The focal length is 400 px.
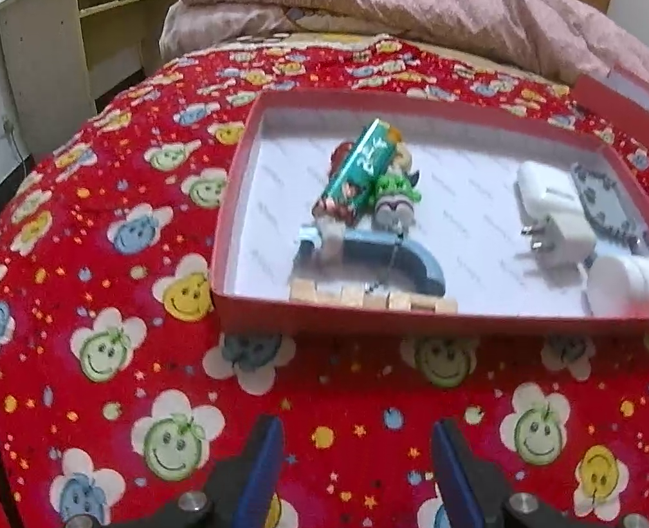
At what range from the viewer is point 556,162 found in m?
0.276

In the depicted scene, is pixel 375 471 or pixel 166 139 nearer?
pixel 375 471

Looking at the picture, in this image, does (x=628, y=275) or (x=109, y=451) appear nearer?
(x=109, y=451)

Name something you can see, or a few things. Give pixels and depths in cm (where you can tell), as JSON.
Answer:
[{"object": "white cylinder", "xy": [628, 281], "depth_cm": 15.7}, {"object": "shallow red box", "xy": [305, 319], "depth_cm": 15.5}, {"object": "green tube", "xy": [361, 168], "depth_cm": 21.6}, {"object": "wooden shelf", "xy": [69, 33]}, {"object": "white plug adapter", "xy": [553, 213], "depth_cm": 19.9}]

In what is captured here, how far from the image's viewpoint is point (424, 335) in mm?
167

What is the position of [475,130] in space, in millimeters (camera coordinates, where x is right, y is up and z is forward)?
(111, 104, 270)

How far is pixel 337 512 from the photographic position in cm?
12.8

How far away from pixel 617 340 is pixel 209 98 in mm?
380

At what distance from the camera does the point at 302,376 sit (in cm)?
16.4

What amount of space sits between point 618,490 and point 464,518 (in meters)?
0.130

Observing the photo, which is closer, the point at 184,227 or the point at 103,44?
the point at 184,227

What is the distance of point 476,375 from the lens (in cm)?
16.4

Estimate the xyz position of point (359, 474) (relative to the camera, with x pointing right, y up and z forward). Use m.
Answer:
(0.013, -0.082, 0.138)

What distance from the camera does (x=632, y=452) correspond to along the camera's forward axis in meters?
0.137

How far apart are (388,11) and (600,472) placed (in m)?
0.781

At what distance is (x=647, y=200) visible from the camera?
0.218 meters

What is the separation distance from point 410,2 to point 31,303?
777mm

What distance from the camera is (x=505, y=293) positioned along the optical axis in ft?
0.626
